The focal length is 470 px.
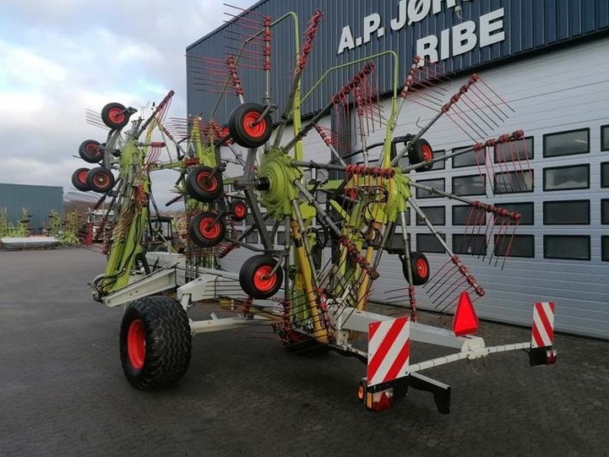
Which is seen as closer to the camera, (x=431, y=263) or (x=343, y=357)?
(x=343, y=357)

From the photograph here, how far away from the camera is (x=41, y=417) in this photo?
4.11m

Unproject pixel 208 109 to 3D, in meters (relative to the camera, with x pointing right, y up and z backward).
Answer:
(-2.95, 3.65, -14.33)

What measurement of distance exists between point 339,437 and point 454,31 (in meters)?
7.07

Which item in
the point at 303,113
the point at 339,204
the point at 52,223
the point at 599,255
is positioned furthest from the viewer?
the point at 52,223

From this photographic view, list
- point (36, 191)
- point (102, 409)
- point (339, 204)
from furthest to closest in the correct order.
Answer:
point (36, 191) → point (339, 204) → point (102, 409)

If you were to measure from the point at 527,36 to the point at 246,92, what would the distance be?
746 centimetres

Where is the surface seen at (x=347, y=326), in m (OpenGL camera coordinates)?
(0.40, -0.90, -4.34)

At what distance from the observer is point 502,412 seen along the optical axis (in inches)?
166

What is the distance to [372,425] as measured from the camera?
3.94m

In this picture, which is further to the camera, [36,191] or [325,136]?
[36,191]

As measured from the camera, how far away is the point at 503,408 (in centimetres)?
430

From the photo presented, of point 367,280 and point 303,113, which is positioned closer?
point 367,280

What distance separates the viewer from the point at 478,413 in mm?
4185

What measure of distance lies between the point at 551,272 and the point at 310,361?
398cm

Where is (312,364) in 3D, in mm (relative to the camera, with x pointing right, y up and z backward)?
(90, -1617, -5593)

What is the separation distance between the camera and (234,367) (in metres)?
5.53

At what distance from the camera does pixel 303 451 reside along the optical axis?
352cm

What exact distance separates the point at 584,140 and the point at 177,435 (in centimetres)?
656

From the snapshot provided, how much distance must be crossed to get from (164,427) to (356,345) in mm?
3138

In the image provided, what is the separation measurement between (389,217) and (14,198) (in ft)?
140

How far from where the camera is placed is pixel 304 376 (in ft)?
17.0

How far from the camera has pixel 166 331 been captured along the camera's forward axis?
4.46m
